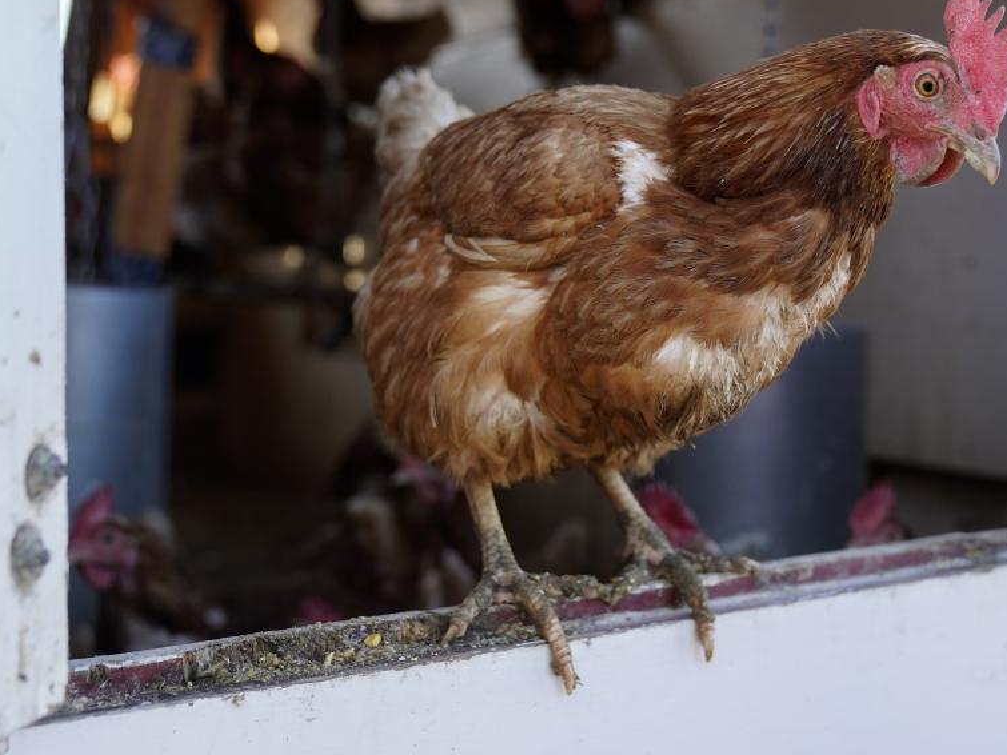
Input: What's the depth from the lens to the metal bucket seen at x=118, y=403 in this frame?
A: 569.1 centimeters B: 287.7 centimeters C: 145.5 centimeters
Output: C
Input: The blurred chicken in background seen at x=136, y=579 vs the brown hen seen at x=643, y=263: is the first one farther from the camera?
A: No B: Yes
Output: B
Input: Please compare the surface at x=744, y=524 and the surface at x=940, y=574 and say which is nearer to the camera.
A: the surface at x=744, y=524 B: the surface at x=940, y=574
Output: B
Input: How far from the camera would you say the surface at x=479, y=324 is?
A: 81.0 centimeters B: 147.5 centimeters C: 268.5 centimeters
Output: A
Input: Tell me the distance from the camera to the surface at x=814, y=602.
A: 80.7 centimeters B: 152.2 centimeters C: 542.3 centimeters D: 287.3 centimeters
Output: A
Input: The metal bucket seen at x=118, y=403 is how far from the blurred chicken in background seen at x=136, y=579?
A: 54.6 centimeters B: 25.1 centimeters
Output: B
